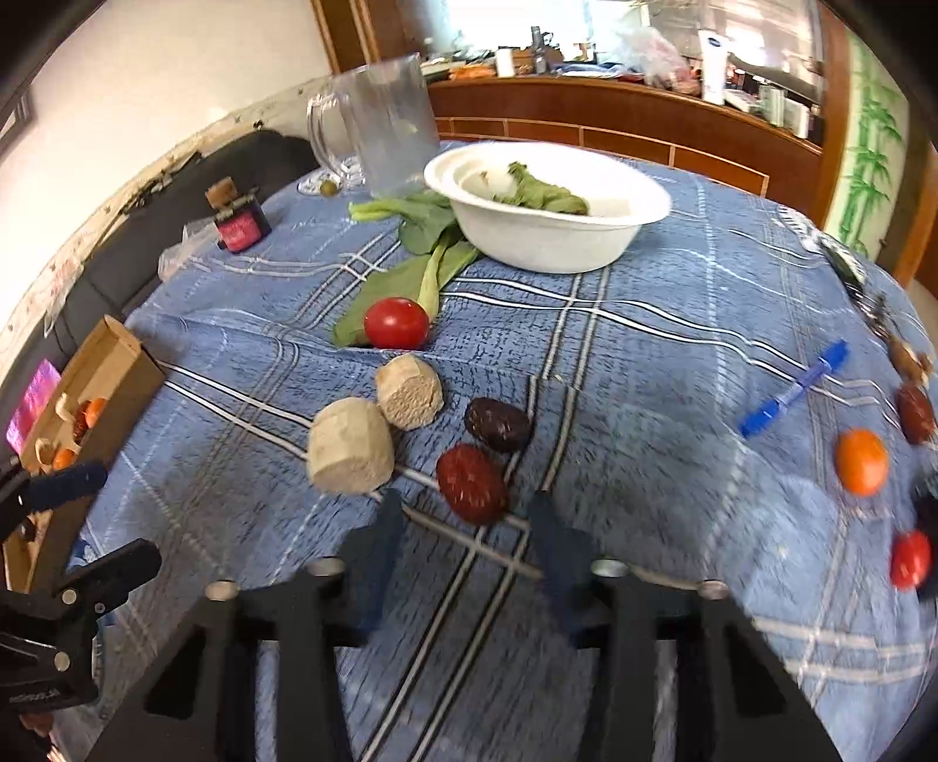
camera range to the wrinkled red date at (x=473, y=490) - 5 in.
